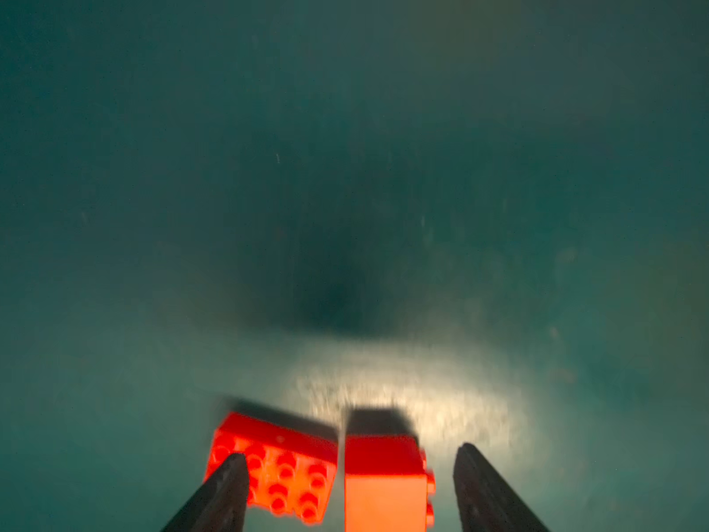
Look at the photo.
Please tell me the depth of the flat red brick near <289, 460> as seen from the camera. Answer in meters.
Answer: About 0.144 m.
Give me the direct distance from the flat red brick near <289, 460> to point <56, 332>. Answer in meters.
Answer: About 0.140 m.
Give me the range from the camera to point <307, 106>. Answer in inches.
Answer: About 5.8 in.
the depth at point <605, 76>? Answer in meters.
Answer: About 0.151 m.
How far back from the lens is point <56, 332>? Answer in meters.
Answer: About 0.154 m.
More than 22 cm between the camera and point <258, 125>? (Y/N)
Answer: N.
